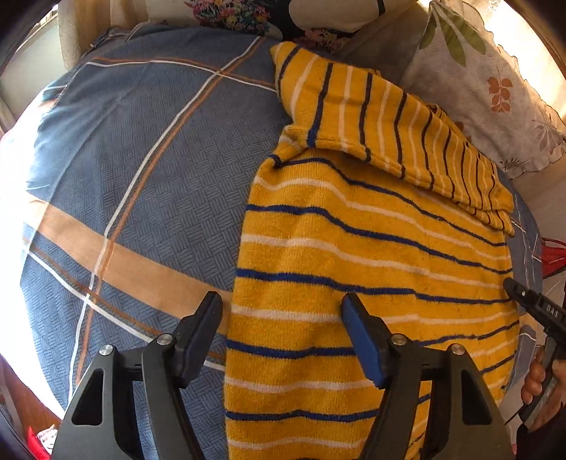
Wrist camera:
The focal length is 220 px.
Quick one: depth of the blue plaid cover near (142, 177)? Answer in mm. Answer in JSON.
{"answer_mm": 130}
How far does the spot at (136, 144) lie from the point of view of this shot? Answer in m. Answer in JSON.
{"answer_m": 0.14}
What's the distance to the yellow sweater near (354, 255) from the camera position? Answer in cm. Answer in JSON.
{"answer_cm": 14}
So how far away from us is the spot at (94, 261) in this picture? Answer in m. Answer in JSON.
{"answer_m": 0.10}
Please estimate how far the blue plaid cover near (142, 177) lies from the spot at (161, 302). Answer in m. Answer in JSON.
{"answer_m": 0.09}
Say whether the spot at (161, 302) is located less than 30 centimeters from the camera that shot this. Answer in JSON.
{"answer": true}
